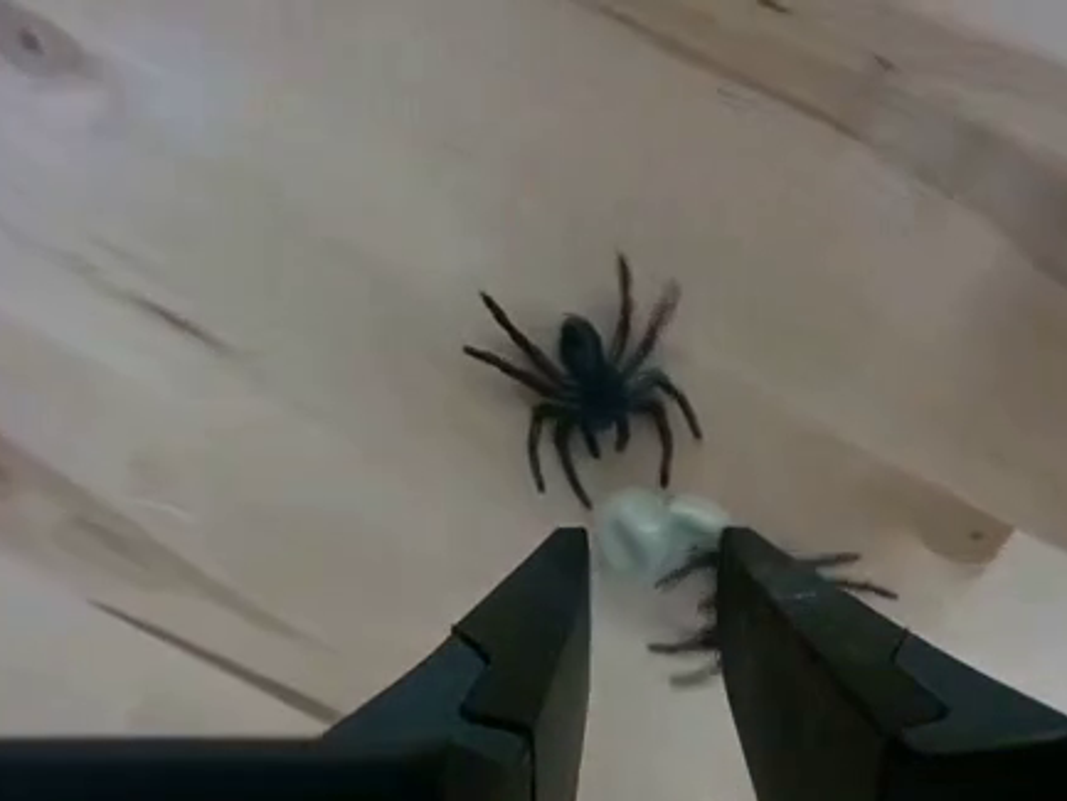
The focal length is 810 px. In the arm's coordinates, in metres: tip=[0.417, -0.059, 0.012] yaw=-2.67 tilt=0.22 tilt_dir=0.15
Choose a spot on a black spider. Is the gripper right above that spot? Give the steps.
Black spider: pixel (595, 390)
Going straight down, the gripper lands at: (679, 545)
Gap right in the image ≈ -0.012 m
Gap up in the image ≈ 0.023 m
Image right, in the arm's axes = (cos(yaw), sin(yaw)) = (cos(-2.67), sin(-2.67)) = (-0.891, -0.454)
Image up, in the arm's axes = (-sin(yaw), cos(yaw)) = (0.454, -0.891)
Move = gap right * image right + gap up * image up = -0.012 * (-0.891, -0.454) + 0.023 * (0.454, -0.891) = (0.021, -0.015) m
New position = tip + move = (0.417, -0.059) + (0.021, -0.015) = (0.438, -0.074) m
Distance to move = sqrt(0.021^2 + (-0.015)^2) = 0.026 m
Lined up (within 0.02 m)? 0.026 >= 0.02, so no
